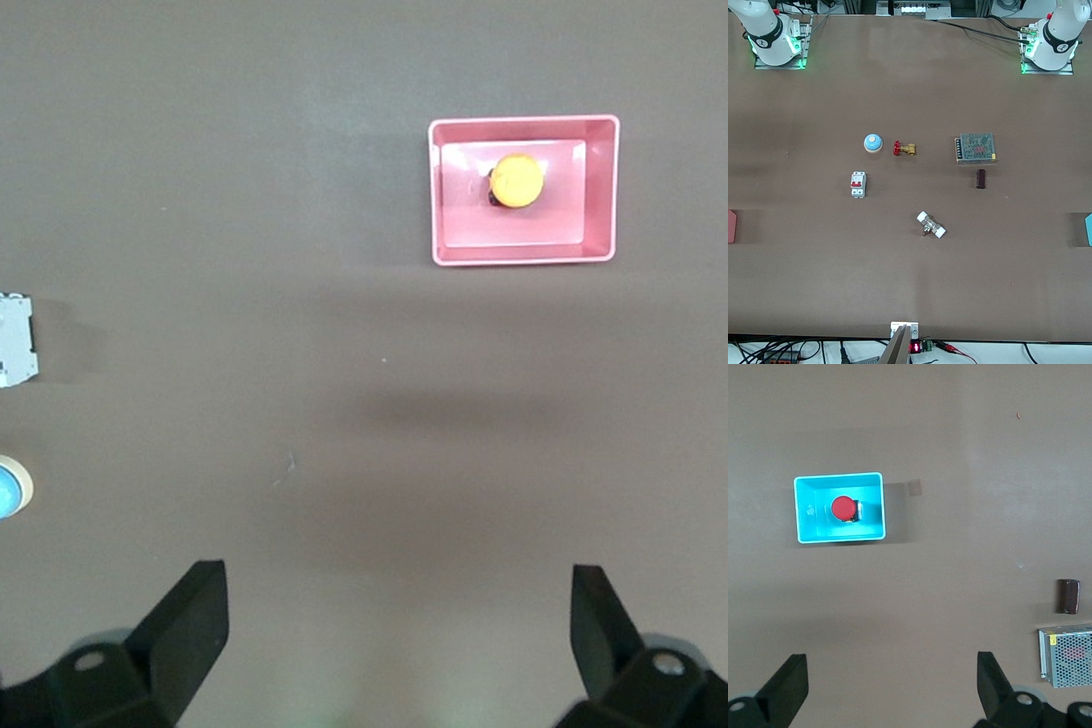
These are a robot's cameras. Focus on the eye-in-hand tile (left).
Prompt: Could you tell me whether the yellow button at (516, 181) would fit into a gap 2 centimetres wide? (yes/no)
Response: no

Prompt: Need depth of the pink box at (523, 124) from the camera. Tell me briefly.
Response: About 46.3 centimetres from the camera.

